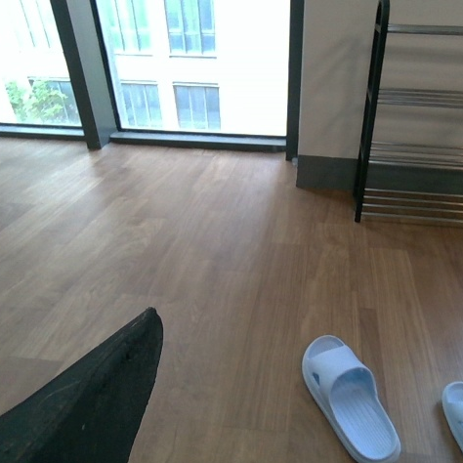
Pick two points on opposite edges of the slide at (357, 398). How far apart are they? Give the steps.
Real span ≈ 9.5 cm
Edges: (327, 418), (376, 387)
Apparent span = √((376 − 327)² + (418 − 387)²) = 58 px
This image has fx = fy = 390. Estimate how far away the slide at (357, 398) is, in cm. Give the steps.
Distance from the camera = focal length × real span / apparent span = 390 × 9.5 / 58 = 63.9 cm
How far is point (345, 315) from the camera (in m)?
0.804
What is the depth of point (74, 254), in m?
1.007
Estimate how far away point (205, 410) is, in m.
0.633
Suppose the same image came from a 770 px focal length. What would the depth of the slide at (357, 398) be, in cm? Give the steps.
Distance from the camera = focal length × real span / apparent span = 770 × 9.5 / 58 = 126.1 cm
